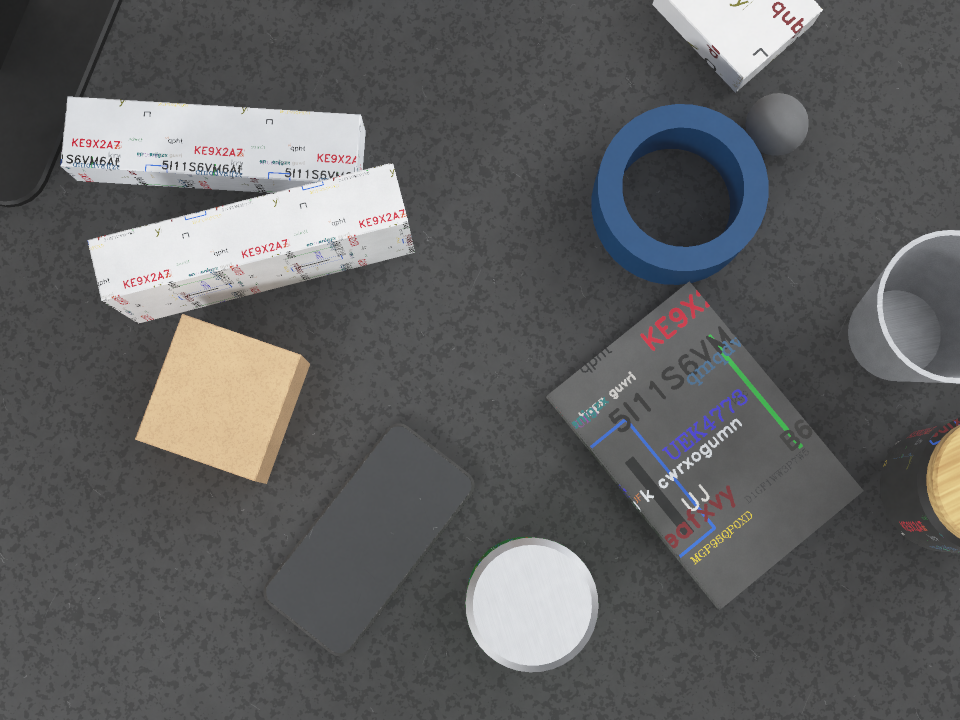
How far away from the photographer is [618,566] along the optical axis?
2.866 ft

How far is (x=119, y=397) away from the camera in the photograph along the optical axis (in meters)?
0.886

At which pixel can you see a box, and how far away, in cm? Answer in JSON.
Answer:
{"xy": [223, 399], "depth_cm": 83.8}

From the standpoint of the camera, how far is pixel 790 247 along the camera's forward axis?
2.950 ft

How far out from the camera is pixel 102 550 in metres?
0.874

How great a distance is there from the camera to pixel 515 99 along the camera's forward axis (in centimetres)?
91.1

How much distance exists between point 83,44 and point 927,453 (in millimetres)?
592

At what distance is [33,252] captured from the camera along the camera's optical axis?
2.944ft

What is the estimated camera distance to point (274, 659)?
866 millimetres

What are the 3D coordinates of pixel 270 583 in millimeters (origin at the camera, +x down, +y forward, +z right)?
(140, 863, -131)

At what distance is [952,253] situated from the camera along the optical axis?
81.5cm

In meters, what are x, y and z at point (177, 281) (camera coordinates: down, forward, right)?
(-0.046, 0.805, -0.177)

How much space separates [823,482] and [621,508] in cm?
12.8

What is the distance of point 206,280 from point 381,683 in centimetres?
27.4

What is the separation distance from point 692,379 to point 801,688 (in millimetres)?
205
